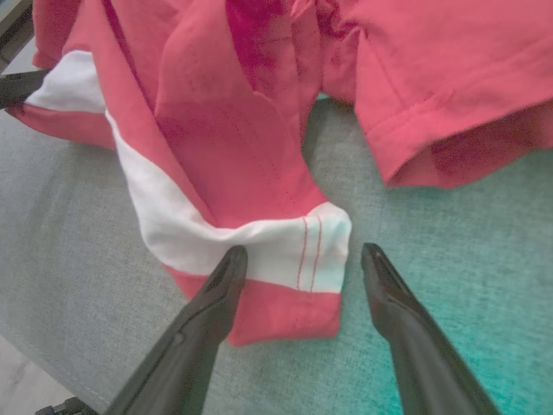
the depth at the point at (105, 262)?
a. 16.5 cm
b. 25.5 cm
a.
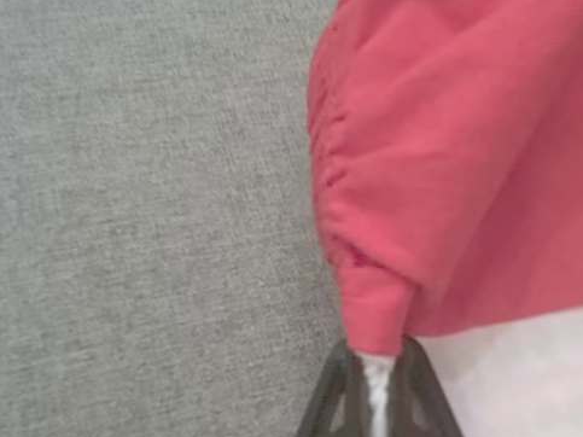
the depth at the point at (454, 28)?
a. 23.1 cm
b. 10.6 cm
b.
